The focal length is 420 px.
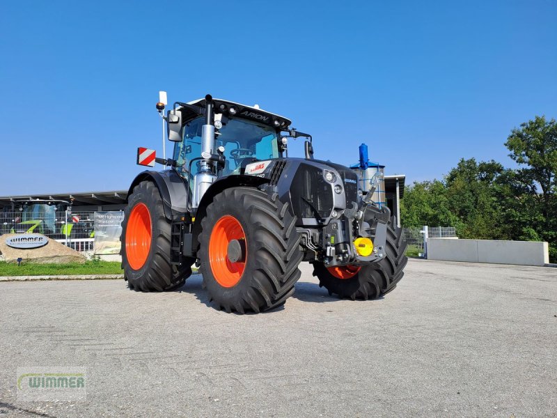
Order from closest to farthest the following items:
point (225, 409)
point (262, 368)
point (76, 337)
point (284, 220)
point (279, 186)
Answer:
point (225, 409) < point (262, 368) < point (76, 337) < point (284, 220) < point (279, 186)

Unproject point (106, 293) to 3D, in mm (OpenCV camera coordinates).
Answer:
(-2681, 1316, 6609)

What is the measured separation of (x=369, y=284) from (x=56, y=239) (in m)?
12.1

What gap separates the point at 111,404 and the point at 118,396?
11cm

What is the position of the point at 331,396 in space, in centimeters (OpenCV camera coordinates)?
(30, 109, 246)

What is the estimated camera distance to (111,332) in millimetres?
3959

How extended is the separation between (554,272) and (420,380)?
11993 mm

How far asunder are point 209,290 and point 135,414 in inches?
115

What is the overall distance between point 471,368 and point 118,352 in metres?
2.62

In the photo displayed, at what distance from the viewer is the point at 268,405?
7.68ft

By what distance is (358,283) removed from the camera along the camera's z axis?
227 inches

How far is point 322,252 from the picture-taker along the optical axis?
5.03 meters

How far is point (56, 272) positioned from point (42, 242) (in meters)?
2.63

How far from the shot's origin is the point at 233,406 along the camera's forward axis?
2320 millimetres

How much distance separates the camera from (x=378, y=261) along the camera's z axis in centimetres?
528

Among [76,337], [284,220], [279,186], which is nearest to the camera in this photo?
[76,337]

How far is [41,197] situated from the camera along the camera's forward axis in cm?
2545

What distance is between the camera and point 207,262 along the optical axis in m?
5.27

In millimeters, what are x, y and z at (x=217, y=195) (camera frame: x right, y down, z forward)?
(-753, -168, 5254)

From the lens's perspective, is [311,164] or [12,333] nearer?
[12,333]

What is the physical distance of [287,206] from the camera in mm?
4840

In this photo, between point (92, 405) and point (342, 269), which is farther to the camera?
point (342, 269)

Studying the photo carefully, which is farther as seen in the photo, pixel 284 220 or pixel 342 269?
pixel 342 269
